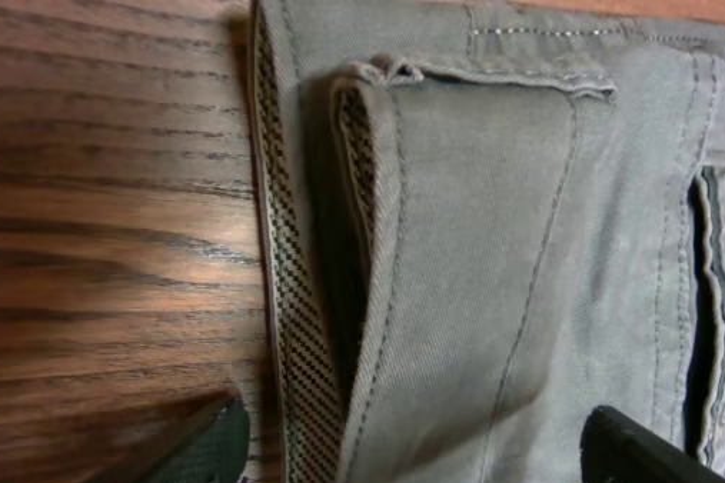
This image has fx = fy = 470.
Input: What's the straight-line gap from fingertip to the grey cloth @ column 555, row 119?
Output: roughly 6.4 centimetres
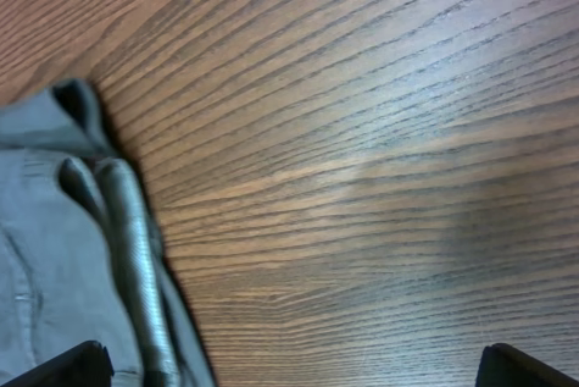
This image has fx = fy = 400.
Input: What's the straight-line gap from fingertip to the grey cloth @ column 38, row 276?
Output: roughly 27.7 centimetres
